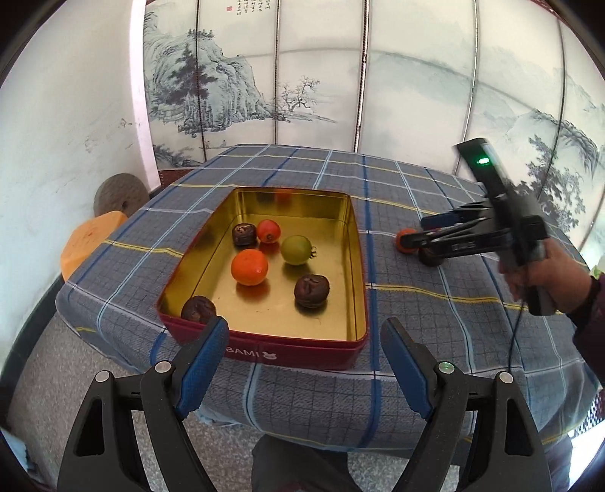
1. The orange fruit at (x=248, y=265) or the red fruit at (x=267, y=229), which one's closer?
orange fruit
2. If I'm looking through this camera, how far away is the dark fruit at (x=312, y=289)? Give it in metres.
0.225
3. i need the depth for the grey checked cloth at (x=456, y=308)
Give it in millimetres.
231
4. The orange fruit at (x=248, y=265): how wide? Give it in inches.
1.6
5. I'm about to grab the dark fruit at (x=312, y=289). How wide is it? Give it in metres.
0.035
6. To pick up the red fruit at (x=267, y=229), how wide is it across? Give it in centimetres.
3.1
